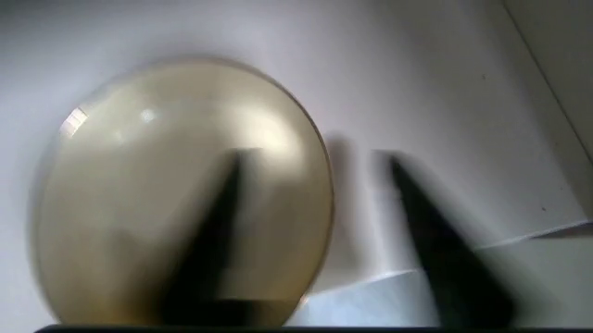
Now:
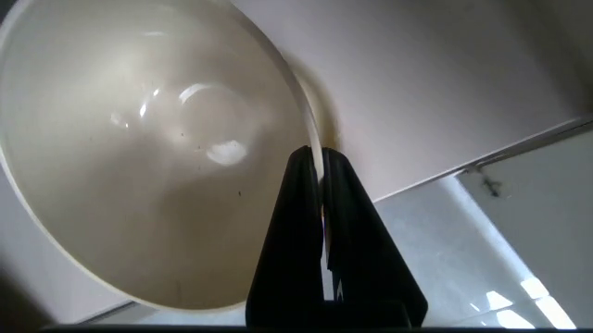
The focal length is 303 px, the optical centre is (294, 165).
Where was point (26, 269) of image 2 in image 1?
out of view
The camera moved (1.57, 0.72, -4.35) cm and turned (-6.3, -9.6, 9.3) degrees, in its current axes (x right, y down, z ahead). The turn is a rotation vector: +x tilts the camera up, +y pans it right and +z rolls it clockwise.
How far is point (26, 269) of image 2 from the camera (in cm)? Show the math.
Same point in image 1: out of view, so can't triangulate
Estimated depth ≈ 23.6 cm
